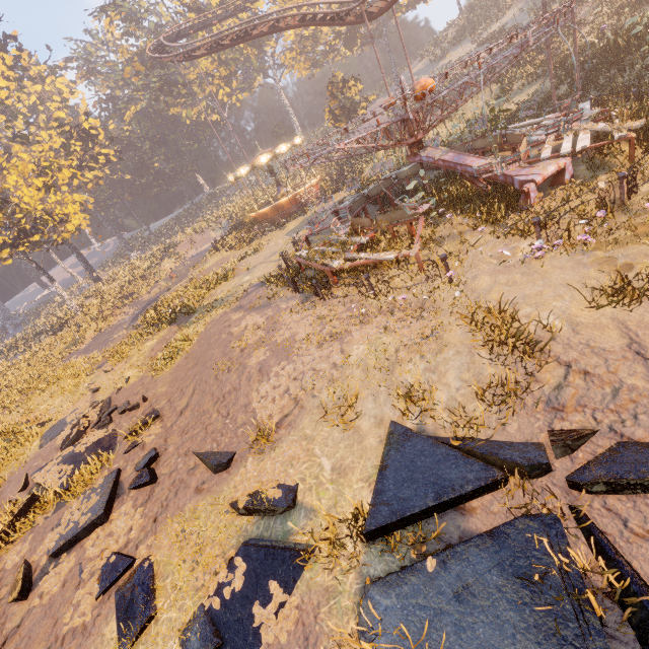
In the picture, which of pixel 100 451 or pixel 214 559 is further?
pixel 100 451

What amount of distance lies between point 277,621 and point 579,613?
3278 millimetres

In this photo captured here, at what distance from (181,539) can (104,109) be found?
86.0 metres

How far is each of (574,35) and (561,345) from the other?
62.8 feet

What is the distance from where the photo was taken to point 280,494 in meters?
5.38

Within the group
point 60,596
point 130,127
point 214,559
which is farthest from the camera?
point 130,127

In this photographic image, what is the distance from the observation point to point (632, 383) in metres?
4.28

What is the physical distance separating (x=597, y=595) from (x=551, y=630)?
2.00 feet

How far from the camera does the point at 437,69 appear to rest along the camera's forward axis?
45.0 m

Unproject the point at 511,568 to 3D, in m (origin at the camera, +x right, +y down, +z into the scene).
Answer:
(1.86, 2.43, 3.23)

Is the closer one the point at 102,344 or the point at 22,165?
the point at 102,344

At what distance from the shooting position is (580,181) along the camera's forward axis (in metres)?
8.98

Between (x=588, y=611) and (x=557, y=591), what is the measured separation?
0.75 feet

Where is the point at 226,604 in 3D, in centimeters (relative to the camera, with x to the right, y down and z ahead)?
(-132, 379, 439)

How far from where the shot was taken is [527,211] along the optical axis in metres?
8.98

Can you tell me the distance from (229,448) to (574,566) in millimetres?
6029

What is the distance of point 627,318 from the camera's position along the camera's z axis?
500 centimetres

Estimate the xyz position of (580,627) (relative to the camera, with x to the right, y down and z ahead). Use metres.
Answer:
(2.19, 2.59, 2.77)

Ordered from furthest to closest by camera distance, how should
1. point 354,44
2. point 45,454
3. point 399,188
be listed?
point 354,44 → point 399,188 → point 45,454

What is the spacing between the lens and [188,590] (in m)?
4.89

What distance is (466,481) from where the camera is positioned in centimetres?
409

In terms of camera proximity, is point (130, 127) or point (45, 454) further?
point (130, 127)

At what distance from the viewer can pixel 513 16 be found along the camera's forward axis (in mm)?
38531
